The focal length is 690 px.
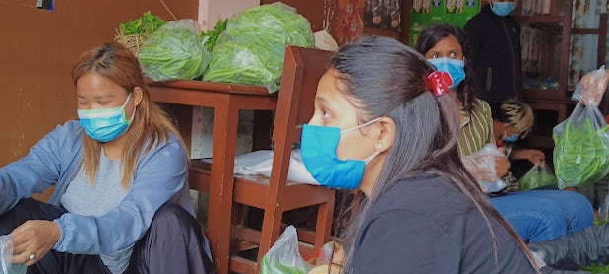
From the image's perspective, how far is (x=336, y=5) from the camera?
4432 millimetres

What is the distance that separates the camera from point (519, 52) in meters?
4.85

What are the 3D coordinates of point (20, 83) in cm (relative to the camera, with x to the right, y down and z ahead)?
(-114, -22, 281)

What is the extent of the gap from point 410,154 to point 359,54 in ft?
0.70

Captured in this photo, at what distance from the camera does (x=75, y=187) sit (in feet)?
8.04

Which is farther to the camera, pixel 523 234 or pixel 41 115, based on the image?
pixel 41 115

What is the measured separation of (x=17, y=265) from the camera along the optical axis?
1871 millimetres

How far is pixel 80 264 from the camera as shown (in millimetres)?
2339

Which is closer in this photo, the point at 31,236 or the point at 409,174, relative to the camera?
the point at 409,174

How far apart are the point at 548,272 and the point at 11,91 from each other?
2118mm

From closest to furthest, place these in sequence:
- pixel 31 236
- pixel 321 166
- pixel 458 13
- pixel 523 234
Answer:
pixel 321 166 < pixel 31 236 < pixel 523 234 < pixel 458 13

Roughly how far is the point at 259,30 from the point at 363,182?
1.65 m

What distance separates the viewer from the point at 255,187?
2.65 metres

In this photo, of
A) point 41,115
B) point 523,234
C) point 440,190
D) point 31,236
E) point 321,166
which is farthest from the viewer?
point 41,115

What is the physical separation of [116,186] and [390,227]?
4.90ft

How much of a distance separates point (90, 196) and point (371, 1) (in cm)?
285

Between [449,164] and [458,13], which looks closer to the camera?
[449,164]

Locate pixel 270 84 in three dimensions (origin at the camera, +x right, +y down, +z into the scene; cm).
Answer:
(-14, -21, 277)

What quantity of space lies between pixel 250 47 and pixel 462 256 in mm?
1864

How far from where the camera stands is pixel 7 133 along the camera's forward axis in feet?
9.20

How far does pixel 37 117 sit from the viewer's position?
290 cm

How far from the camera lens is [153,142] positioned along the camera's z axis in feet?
7.84

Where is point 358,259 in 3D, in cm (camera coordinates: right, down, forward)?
(9, 20, 114)
